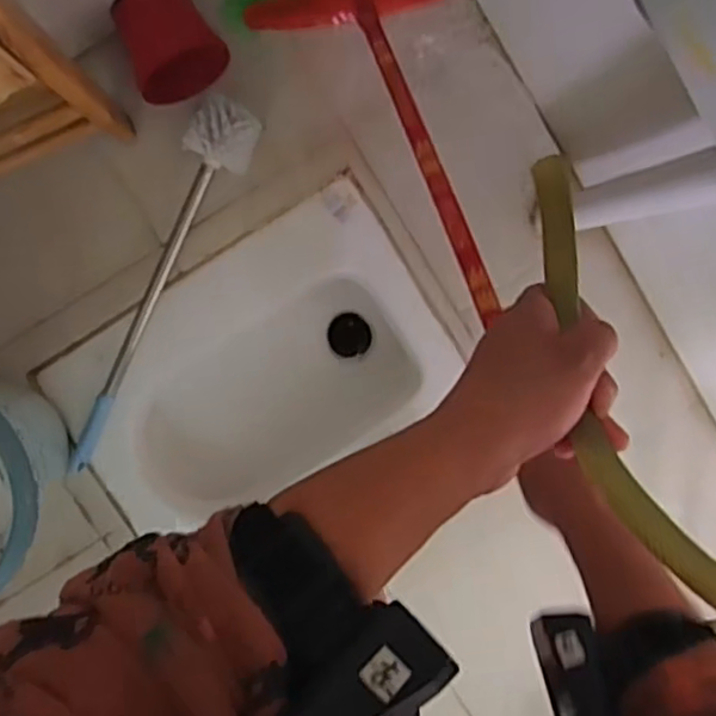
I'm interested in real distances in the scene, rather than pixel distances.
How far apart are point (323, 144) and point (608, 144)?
364 millimetres

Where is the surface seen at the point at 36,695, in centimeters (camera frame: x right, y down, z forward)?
(-10.3, 10.8, 24.1)

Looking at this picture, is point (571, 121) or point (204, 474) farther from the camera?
point (204, 474)

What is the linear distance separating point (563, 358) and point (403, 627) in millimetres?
129

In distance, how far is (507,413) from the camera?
30.6 centimetres

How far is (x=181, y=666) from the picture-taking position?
10.35 inches

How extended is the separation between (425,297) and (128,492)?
19.98 inches

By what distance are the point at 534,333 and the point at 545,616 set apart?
20.2 cm

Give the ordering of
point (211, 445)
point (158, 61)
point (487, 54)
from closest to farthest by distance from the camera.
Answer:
point (158, 61)
point (487, 54)
point (211, 445)

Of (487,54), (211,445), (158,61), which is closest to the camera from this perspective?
(158,61)

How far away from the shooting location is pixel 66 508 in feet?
3.393

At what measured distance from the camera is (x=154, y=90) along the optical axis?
92.3 cm

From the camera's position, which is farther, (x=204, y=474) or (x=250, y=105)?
(x=204, y=474)

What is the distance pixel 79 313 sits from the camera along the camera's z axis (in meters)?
1.037

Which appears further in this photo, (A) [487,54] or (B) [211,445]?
(B) [211,445]

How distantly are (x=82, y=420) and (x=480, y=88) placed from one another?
2.320ft

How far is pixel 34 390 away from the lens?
102.8cm

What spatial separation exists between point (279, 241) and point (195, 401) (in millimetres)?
267

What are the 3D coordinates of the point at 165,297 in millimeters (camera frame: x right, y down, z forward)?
(-263, -82, 1024)

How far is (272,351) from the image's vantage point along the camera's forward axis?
112.0 centimetres

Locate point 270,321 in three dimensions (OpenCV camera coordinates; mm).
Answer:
(-129, -53, 1099)

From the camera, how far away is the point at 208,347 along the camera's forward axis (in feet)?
3.543

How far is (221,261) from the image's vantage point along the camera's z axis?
1.031 metres
